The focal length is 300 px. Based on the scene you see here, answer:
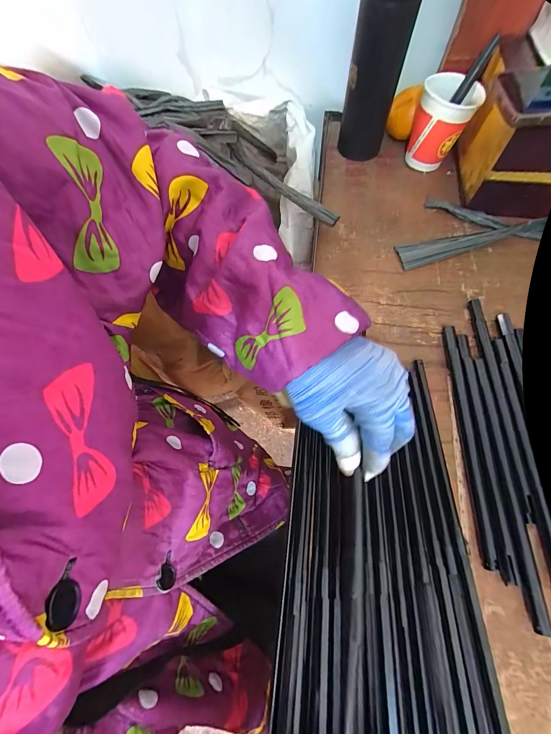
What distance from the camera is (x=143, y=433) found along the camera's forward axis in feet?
0.944

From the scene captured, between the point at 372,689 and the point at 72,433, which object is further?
the point at 372,689

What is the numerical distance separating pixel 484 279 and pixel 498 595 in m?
0.330

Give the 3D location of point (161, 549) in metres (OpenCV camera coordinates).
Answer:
(-0.100, 0.161, 0.261)

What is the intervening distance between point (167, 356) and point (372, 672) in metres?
0.565

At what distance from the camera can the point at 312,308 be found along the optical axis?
193mm

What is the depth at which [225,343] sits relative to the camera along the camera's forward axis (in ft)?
0.783

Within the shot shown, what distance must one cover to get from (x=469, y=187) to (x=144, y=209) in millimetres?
430

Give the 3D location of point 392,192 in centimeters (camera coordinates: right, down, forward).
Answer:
(16.9, -25.3, 43.0)

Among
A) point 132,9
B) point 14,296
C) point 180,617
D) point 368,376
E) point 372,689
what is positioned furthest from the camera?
point 132,9

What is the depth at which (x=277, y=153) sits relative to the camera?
20.30 inches

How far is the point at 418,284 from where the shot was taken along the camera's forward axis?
364 millimetres

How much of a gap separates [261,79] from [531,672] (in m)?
0.751

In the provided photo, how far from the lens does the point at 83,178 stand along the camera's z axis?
173 millimetres

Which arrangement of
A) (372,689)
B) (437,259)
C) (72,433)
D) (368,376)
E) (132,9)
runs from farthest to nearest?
(132,9), (437,259), (372,689), (368,376), (72,433)

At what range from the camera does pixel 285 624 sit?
0.795ft

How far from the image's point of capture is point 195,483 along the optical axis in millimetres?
292

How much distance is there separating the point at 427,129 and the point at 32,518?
0.560 metres

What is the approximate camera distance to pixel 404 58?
0.376m

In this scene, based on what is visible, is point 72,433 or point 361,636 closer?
point 72,433

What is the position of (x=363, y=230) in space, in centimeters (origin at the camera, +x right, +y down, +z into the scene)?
(12.0, -18.5, 40.3)

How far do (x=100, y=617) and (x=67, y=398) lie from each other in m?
0.185

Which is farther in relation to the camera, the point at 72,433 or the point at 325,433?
the point at 325,433
